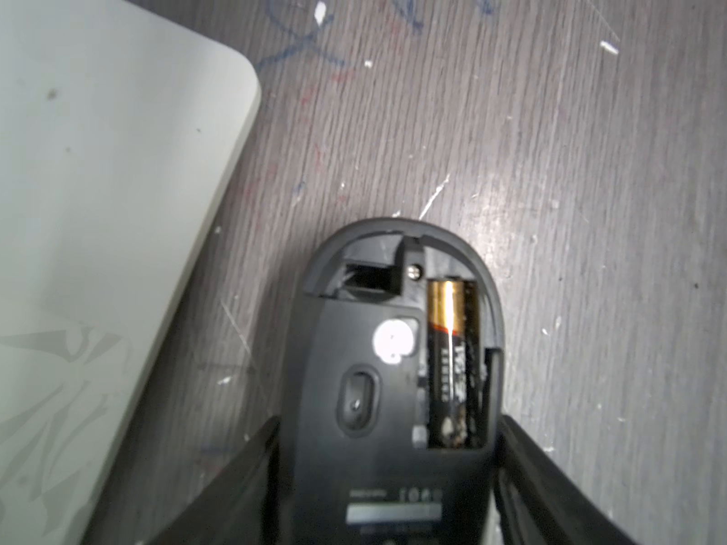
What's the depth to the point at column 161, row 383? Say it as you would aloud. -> Ninety-eight millimetres.
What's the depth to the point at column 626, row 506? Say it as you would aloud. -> One hundred nine millimetres.
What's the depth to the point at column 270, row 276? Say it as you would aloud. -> One hundred one millimetres.
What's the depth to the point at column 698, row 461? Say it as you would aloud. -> One hundred twelve millimetres.
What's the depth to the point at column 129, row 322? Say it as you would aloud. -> Ninety-two millimetres.
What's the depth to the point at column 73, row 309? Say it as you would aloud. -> Ninety-one millimetres.
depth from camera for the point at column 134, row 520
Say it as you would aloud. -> Ninety-six millimetres.
